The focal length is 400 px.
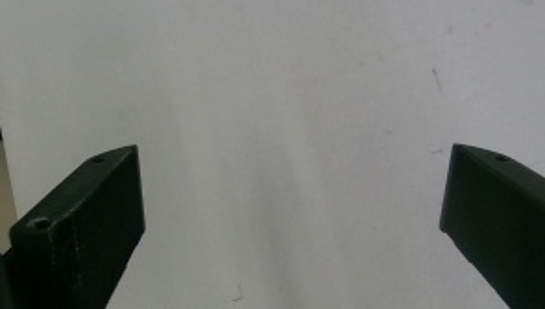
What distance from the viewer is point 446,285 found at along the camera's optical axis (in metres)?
0.207

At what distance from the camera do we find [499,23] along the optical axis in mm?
231

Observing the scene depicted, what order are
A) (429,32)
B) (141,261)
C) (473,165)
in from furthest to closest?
(429,32), (141,261), (473,165)

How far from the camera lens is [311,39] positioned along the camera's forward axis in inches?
8.87

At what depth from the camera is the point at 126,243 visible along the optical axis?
9.0 cm

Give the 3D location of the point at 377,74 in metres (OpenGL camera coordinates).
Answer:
(0.058, 0.044, -0.223)

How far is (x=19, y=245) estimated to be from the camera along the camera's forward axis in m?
0.064

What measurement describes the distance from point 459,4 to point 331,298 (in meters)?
0.178

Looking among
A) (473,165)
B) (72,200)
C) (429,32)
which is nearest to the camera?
(72,200)

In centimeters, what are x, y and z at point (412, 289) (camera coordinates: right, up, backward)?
(7.1, -6.8, -20.6)

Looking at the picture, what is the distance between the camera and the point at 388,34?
227mm

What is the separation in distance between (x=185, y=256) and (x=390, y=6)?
0.586 feet

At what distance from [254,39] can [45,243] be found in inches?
7.12

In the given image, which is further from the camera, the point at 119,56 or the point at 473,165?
the point at 119,56

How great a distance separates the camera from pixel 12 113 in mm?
212

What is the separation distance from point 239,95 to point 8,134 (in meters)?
0.127

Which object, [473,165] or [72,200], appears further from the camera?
[473,165]

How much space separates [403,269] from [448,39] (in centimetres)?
12.9

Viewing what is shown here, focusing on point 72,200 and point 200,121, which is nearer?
point 72,200

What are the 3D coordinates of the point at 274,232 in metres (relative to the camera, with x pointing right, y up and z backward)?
(0.001, -0.040, -0.208)

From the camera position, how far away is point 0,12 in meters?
0.222

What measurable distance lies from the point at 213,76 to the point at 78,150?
3.27 inches

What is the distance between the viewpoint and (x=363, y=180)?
0.702 feet
